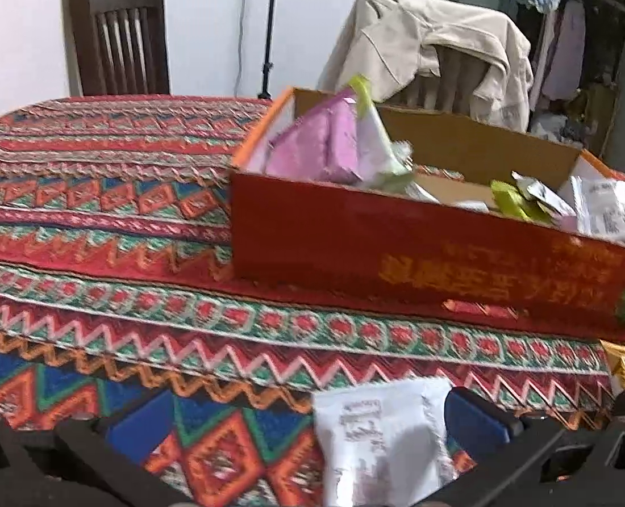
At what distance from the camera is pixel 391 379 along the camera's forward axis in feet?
0.66

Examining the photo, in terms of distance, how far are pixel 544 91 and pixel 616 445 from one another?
3457 mm

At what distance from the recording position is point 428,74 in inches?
41.13

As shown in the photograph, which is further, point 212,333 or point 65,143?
point 65,143

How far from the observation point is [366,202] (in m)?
0.21

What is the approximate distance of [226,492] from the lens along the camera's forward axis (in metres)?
0.14

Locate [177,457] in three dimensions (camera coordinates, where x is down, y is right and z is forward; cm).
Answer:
(8.2, -5.5, 15.2)

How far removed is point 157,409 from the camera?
0.11 meters

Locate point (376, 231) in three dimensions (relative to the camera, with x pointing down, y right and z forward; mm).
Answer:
(-12, 34, 223)

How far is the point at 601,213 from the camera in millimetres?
225

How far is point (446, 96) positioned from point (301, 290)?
1.03m

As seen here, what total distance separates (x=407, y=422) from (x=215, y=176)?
278 millimetres

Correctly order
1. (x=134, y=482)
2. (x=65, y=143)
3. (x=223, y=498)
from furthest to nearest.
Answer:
(x=65, y=143) → (x=223, y=498) → (x=134, y=482)

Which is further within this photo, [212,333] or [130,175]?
[130,175]

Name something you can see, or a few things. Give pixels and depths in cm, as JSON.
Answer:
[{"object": "white packet", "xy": [382, 448], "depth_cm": 14.9}, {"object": "dark wooden chair", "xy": [121, 39], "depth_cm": 79.4}, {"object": "beige jacket", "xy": [433, 50], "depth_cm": 101.5}, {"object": "orange-red cardboard box", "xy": [428, 260], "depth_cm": 23.1}]

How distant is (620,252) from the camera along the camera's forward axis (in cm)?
21.0

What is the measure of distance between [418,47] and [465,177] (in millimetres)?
752

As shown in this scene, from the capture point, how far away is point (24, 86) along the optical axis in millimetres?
553
